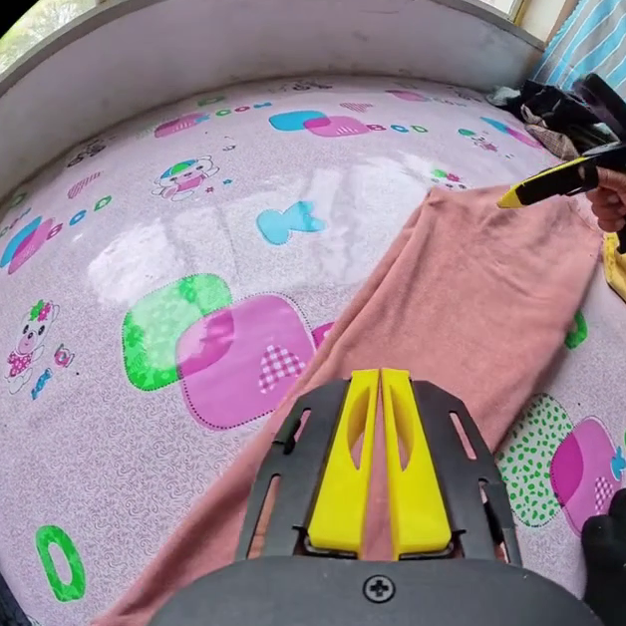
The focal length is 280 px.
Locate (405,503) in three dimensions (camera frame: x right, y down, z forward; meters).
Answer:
(0.022, 0.049, 0.058)

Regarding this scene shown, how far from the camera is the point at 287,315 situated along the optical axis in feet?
0.940

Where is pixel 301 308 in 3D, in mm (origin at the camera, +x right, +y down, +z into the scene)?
(-12, -5, 291)

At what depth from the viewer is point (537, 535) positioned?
0.477 feet

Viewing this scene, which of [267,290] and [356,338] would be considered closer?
[356,338]

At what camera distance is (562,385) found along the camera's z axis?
23.2cm

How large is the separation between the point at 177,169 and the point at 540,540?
2.450 ft

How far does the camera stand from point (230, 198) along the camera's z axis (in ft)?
1.329

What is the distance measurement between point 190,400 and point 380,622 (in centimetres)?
24.6

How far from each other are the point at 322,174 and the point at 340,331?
0.975 feet

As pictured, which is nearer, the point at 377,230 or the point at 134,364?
the point at 134,364

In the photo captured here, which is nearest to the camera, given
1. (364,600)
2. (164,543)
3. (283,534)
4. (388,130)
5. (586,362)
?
(364,600)

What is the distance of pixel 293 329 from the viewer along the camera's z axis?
0.909 ft

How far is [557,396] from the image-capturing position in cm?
22.5

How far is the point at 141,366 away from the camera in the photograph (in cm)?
26.2

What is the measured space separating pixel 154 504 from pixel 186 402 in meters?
0.098

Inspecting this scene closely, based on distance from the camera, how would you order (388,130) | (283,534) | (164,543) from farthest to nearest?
(388,130) → (164,543) → (283,534)

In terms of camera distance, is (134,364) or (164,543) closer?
(164,543)

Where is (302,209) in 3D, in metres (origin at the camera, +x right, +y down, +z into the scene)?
(-0.018, -0.142, 0.383)

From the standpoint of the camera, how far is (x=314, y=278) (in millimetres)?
313

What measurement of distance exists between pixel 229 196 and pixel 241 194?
0.059 feet

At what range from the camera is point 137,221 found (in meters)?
0.396

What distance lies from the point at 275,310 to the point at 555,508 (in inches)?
14.06
